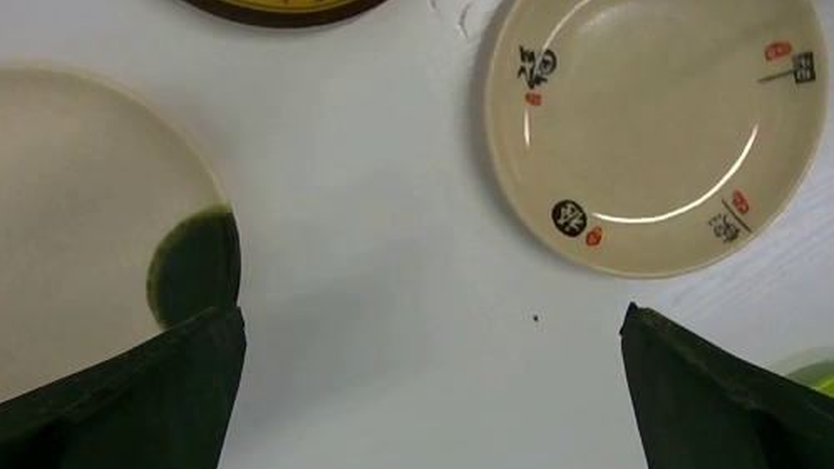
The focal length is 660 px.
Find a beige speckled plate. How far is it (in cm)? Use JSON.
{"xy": [657, 92], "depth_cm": 28.9}
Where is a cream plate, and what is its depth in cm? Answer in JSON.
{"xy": [76, 223], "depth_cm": 27.5}
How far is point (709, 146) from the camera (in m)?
0.30
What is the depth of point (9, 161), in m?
0.27
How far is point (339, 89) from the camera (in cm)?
27.6
